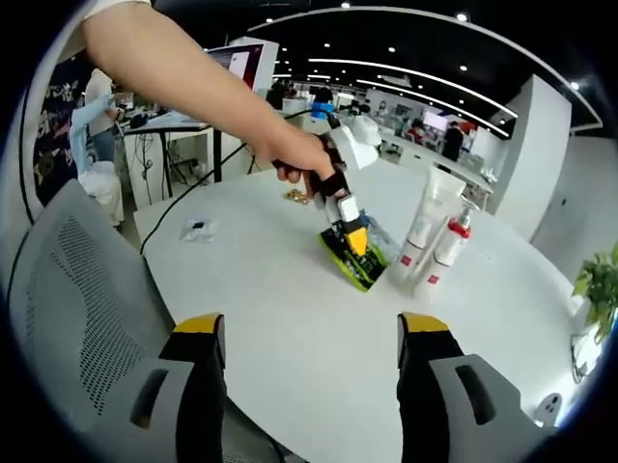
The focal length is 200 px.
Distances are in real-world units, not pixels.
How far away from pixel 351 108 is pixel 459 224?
16.710 feet

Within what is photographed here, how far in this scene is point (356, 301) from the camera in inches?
10.66

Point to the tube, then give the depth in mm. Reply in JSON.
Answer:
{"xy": [425, 222], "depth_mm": 258}

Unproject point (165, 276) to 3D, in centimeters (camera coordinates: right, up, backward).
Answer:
(-21.2, -7.0, -23.7)

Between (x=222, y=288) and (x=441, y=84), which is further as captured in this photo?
(x=441, y=84)

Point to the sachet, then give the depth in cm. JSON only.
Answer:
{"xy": [359, 262], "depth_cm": 30.8}

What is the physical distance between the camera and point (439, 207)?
24.9 centimetres

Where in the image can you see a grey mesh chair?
[68, 299]

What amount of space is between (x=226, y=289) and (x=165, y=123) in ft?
1.483

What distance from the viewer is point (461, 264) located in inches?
14.91

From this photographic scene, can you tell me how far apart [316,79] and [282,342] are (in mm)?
5818

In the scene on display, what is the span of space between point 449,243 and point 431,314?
117mm

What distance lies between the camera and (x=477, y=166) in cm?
285.9

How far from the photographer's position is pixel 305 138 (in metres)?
0.219

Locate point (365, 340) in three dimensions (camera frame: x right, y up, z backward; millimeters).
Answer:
(68, -139, -220)

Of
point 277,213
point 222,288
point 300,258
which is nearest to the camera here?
point 222,288

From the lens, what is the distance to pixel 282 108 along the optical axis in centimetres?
309.3

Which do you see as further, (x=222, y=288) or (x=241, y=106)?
(x=222, y=288)

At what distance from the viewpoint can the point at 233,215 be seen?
391 mm

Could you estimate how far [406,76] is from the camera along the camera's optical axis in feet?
12.272
